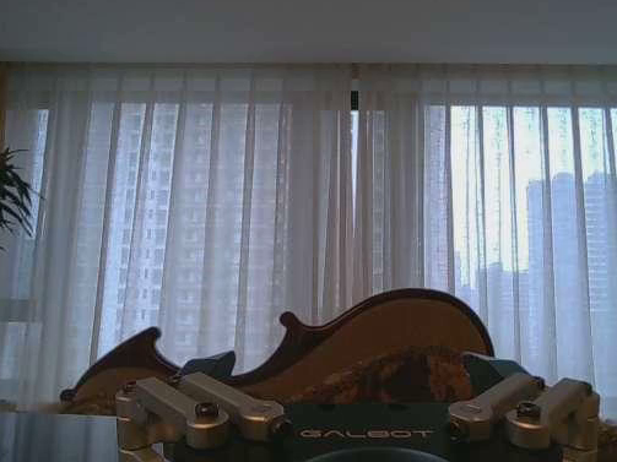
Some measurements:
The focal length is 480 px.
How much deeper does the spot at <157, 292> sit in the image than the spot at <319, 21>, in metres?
Just about 0.42 metres.
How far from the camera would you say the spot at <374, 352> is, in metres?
The spot at <374, 352> sits about 1.82 metres away.
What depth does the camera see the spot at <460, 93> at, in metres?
Close to 2.73 metres.
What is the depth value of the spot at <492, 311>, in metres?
Close to 2.48 metres.
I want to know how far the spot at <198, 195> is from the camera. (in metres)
Its depth is about 2.70 metres.
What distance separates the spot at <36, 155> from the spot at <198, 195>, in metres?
Approximately 0.99 metres.
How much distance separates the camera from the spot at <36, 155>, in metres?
Somewhere near 2.83 metres.
